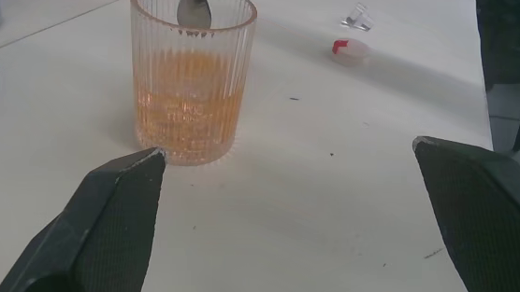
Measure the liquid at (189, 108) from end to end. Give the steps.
Physical span: about 6.1 cm
Opposite edges: (137, 108), (238, 108)
Apparent span = 238 - 137 = 101 px
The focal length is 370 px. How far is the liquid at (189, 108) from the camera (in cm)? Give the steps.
Depth = focal length * physical span / apparent span = 370 * 6.1 / 101 = 22.3 cm
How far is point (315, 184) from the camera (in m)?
0.241
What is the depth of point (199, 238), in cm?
19.6
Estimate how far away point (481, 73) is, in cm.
41.3
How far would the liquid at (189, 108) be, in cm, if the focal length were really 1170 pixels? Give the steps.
Depth = focal length * physical span / apparent span = 1170 * 6.1 / 101 = 70.7 cm
